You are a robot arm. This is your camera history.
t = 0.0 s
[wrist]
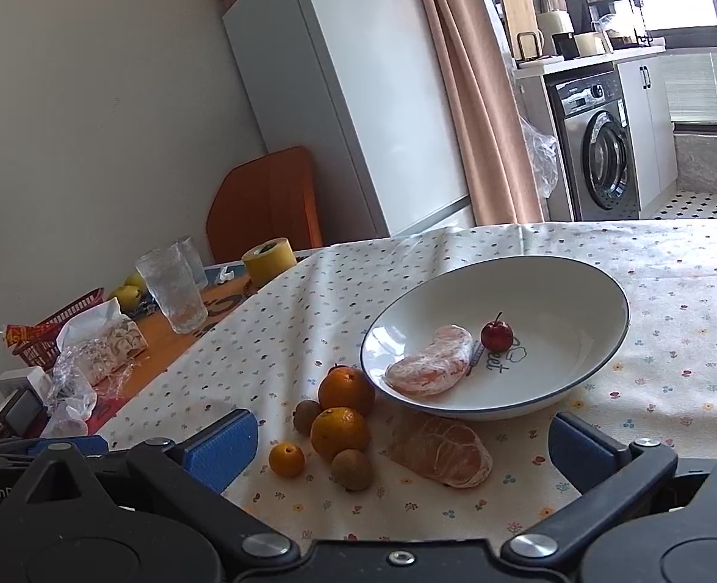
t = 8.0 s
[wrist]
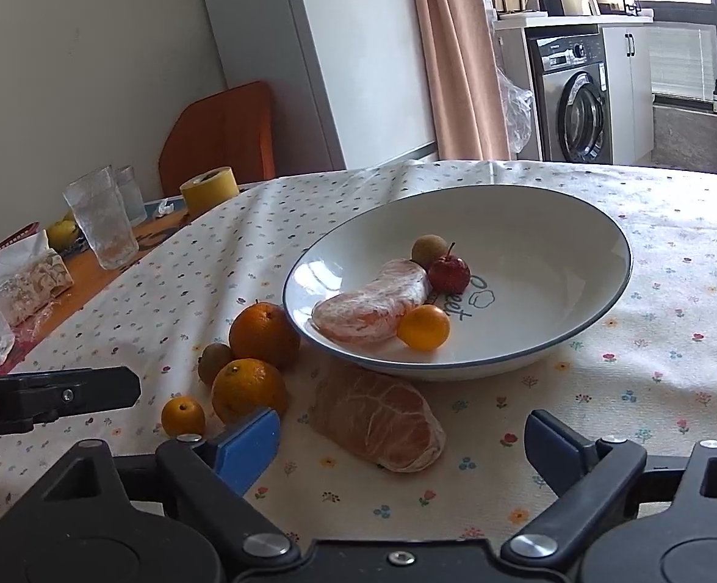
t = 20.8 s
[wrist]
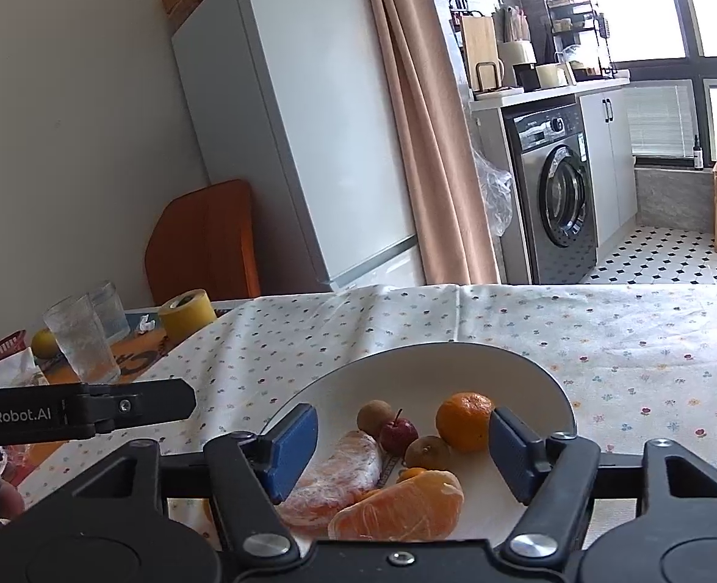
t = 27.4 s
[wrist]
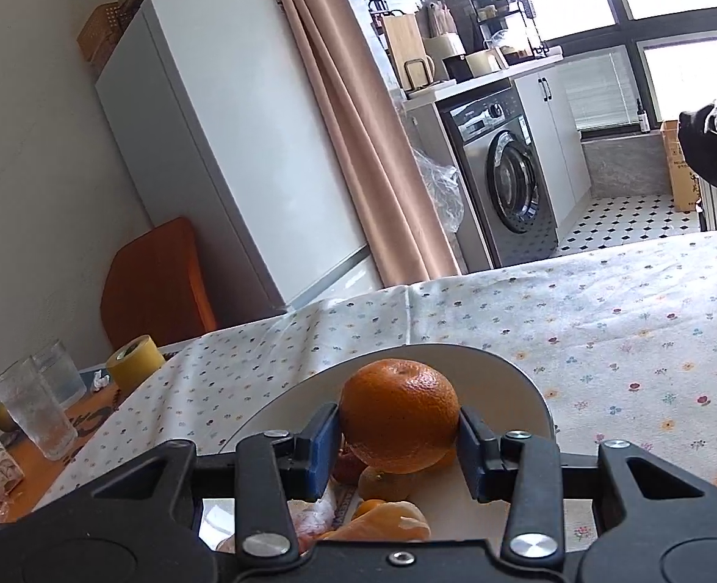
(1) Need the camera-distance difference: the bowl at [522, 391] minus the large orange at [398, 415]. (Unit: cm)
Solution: 9.7 centimetres
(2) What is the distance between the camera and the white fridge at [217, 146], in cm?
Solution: 95.8 centimetres
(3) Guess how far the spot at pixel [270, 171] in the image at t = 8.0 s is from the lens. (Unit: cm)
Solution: 111.1 centimetres
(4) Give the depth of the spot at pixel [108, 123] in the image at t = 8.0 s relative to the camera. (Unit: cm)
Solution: 115.6 centimetres
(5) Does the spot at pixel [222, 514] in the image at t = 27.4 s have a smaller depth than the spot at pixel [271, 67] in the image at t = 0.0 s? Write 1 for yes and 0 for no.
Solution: 1
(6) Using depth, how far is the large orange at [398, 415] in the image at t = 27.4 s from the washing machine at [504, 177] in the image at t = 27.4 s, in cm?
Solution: 175.6 centimetres
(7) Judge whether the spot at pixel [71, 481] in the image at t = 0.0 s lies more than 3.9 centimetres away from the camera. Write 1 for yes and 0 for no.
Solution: 1
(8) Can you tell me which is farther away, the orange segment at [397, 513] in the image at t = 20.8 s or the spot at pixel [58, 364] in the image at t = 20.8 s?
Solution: the spot at pixel [58, 364] in the image at t = 20.8 s
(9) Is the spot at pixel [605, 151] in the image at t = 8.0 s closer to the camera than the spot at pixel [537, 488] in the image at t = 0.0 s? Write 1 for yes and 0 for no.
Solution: 0
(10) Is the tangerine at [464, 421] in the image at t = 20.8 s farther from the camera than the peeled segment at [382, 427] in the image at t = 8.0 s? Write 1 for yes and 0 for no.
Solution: 1
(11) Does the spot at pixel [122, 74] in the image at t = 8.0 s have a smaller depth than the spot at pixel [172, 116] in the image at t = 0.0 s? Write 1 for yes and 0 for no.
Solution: 1
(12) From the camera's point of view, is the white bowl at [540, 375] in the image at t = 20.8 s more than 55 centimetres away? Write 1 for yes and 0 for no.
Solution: 0
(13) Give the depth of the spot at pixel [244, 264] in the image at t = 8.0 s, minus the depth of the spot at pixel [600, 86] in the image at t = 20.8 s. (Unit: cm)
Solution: -145.7 centimetres
